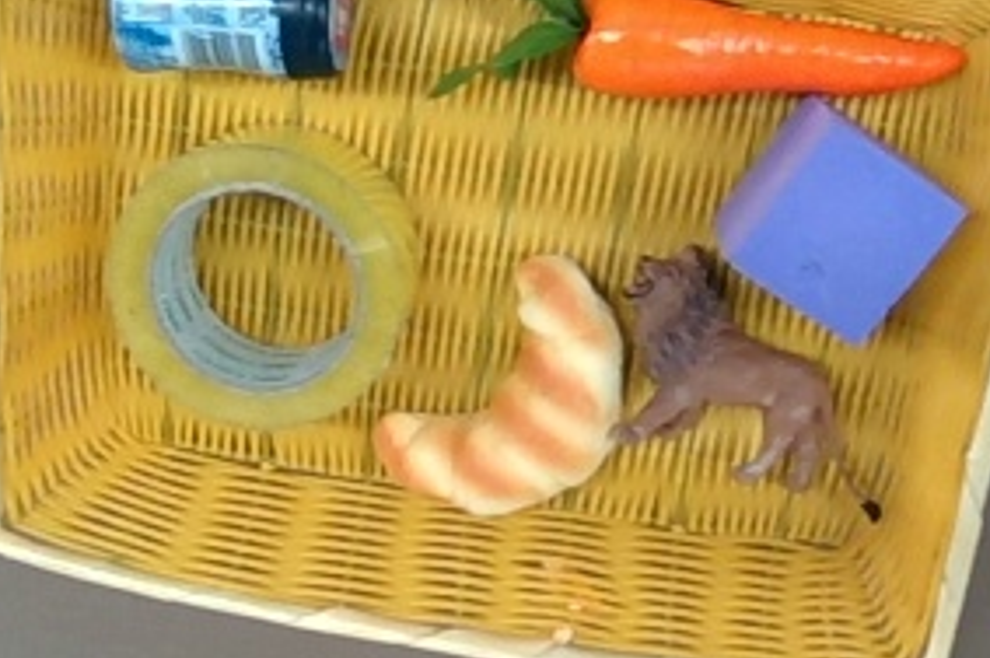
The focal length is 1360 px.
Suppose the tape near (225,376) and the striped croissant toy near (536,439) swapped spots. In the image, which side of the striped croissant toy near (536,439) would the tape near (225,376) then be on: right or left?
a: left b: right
b
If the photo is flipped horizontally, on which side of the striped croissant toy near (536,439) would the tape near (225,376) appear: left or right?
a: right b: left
a
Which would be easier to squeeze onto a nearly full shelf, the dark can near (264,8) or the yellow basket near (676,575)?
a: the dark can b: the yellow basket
a
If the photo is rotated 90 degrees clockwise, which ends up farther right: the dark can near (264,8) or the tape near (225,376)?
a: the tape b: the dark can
b
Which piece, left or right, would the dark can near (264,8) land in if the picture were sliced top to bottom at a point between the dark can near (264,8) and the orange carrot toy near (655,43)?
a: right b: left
b
